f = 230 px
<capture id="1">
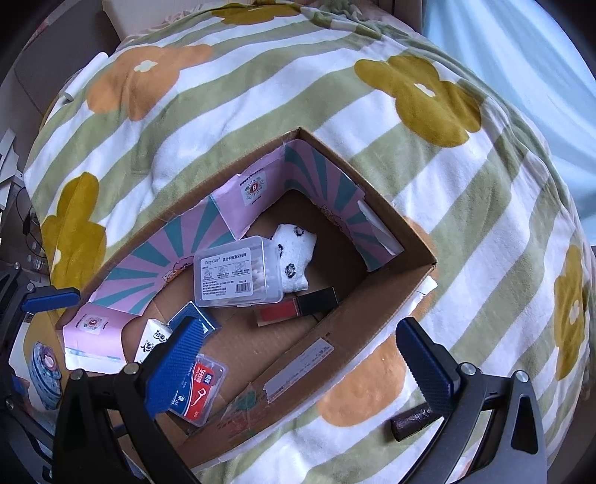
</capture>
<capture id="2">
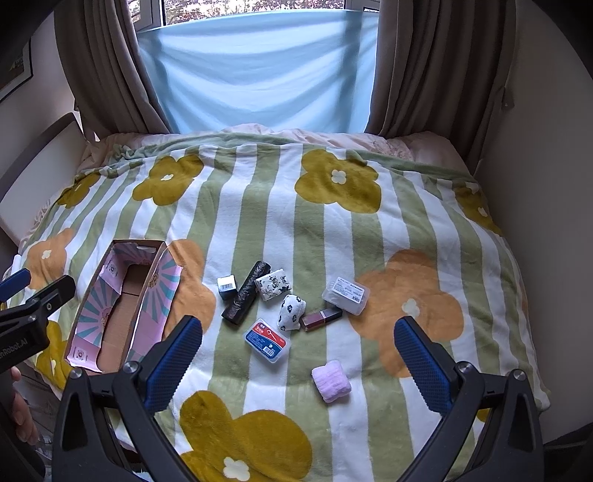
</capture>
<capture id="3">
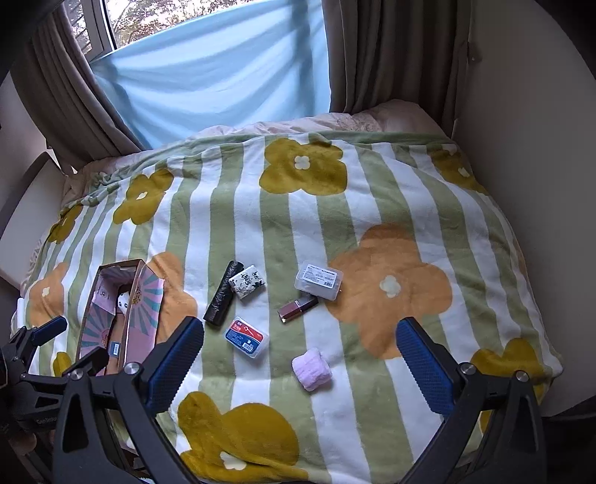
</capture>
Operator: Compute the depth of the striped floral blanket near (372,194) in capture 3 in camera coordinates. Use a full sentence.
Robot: The image puts the striped floral blanket near (372,194) in capture 3 at a depth of 51.5 centimeters.
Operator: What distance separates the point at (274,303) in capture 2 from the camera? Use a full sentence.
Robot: The distance between the camera and the point at (274,303) in capture 2 comes out to 46.2 centimeters.
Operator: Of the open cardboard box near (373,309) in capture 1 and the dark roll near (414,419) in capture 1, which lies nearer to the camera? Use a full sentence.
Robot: Comparing the open cardboard box near (373,309) in capture 1 with the dark roll near (414,419) in capture 1, the nearer to the camera is the open cardboard box.
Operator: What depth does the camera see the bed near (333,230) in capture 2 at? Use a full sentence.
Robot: The bed near (333,230) in capture 2 sits 52.7 centimeters from the camera.
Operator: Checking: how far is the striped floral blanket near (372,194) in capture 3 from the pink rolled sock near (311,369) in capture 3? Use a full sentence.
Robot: The 3D distance between the striped floral blanket near (372,194) in capture 3 and the pink rolled sock near (311,369) in capture 3 comes to 40.8 centimeters.
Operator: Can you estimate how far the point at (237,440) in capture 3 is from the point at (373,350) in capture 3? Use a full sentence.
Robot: The point at (373,350) in capture 3 and the point at (237,440) in capture 3 sit about 29.1 centimeters from each other.
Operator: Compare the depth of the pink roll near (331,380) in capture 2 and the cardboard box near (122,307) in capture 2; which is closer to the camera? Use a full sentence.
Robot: Depth-wise, of the pink roll near (331,380) in capture 2 and the cardboard box near (122,307) in capture 2, the nearer is the pink roll.
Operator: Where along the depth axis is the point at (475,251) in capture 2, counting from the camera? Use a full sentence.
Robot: From the lens, the point at (475,251) in capture 2 is about 44.6 centimeters away.
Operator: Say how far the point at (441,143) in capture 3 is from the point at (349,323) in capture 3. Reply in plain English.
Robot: Straight-line distance, the point at (441,143) in capture 3 to the point at (349,323) in capture 3: 72.3 centimeters.
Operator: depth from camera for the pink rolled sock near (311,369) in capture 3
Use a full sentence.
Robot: The distance between the lens and the pink rolled sock near (311,369) in capture 3 is 33.6 centimeters.
